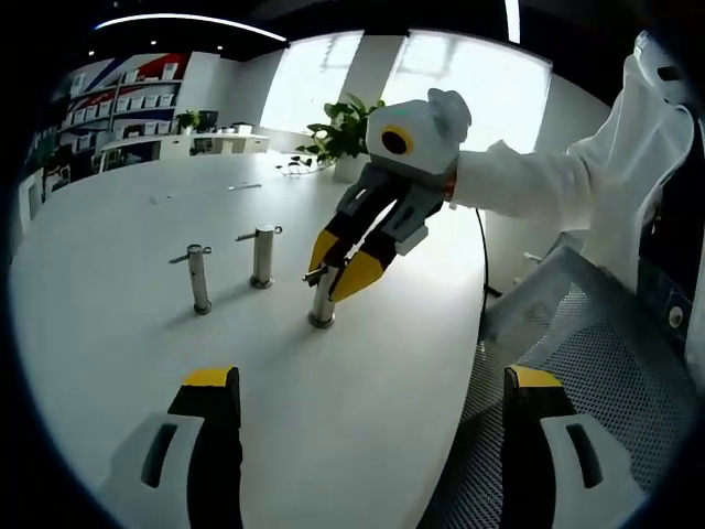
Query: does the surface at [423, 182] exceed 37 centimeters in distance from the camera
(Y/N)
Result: N
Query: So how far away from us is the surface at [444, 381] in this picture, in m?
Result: 0.193 meters
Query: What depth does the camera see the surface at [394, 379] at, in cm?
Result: 18.3 centimeters
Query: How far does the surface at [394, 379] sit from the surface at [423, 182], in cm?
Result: 17.4 centimeters
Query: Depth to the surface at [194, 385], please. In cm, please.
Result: 6.9 centimeters
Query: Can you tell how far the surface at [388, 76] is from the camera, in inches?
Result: 81.5 inches
